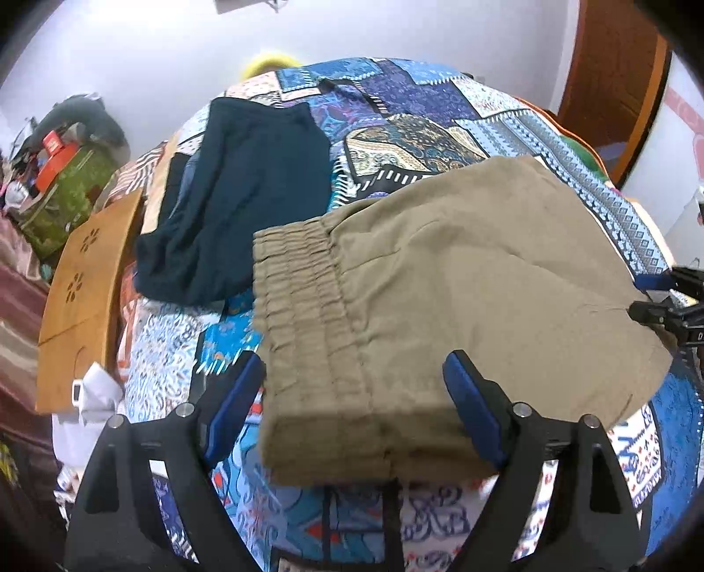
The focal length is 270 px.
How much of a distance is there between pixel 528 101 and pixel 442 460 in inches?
94.18

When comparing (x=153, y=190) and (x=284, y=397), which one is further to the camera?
(x=153, y=190)

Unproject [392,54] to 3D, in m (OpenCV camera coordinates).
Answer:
(0.209, -1.217, 1.046)

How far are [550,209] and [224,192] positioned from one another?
15.08 inches

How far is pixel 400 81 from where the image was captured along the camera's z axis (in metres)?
0.471

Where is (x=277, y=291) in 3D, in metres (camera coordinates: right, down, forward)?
(-0.040, 0.004, 0.139)

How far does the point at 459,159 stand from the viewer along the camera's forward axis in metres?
0.296

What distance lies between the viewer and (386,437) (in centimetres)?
9.6

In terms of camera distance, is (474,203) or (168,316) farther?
(168,316)

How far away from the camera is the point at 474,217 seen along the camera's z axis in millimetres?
190

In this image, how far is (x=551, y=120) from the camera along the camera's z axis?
0.363m

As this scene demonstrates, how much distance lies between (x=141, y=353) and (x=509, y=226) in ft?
1.346

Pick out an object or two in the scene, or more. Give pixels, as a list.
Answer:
- brown door (616, 79)
- orange wooden board (83, 290)
- cluttered green box (66, 193)
- patterned blue bedspread (396, 110)

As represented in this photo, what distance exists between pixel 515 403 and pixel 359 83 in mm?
647

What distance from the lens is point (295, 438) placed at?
3.70 inches

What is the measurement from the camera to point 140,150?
1.013 meters

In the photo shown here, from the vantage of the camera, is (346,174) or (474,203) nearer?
(474,203)

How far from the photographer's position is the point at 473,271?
15.4 cm
